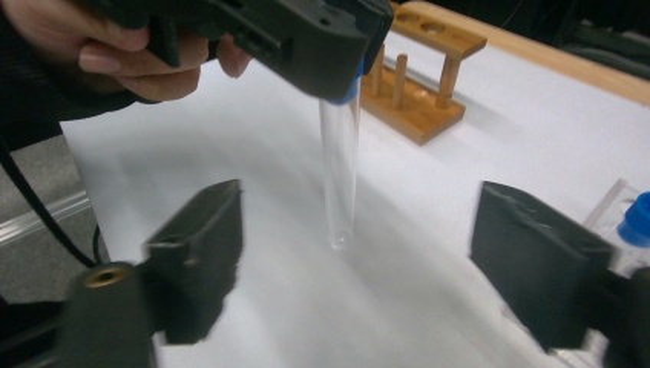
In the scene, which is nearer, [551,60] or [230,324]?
[230,324]

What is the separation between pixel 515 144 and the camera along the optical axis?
12.56 inches

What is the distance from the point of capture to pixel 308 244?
25.4 cm

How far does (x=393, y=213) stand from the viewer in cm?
27.0

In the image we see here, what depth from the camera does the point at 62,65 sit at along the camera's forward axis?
16.6 centimetres

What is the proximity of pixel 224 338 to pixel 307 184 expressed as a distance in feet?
0.450

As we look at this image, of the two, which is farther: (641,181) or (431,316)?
(641,181)

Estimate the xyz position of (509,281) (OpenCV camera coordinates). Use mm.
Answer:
(45, 24, 81)

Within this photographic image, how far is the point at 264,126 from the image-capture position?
0.352m

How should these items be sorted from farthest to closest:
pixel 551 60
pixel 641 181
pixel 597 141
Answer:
1. pixel 551 60
2. pixel 597 141
3. pixel 641 181

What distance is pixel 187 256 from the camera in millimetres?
68

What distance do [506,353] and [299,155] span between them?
22.1 centimetres

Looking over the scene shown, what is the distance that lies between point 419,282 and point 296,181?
0.133 m

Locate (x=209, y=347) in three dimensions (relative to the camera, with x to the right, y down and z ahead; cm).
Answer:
(-7.2, 10.2, 20.7)

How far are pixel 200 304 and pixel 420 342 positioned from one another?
0.566 feet

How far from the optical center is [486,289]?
22.5cm

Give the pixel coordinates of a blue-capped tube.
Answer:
[341,177]

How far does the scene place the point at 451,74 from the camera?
0.306 meters
